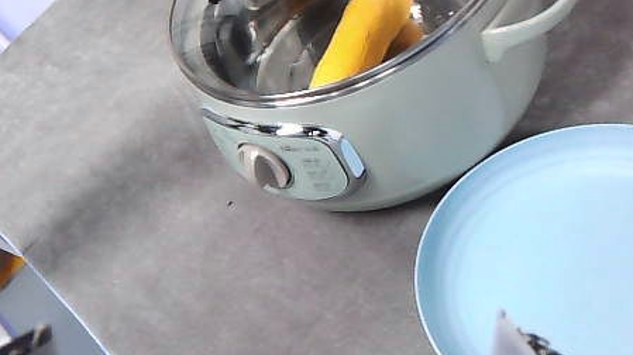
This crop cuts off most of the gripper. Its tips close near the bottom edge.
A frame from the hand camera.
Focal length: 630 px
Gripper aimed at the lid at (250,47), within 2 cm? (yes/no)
no
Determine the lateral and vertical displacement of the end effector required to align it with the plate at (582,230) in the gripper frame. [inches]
right 7.2 in / down 2.9 in
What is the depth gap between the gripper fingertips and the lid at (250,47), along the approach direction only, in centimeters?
38.7 cm
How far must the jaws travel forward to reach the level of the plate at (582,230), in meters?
0.243 m
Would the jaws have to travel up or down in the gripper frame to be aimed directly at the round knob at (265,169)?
down
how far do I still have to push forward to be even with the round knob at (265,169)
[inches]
11.0 in
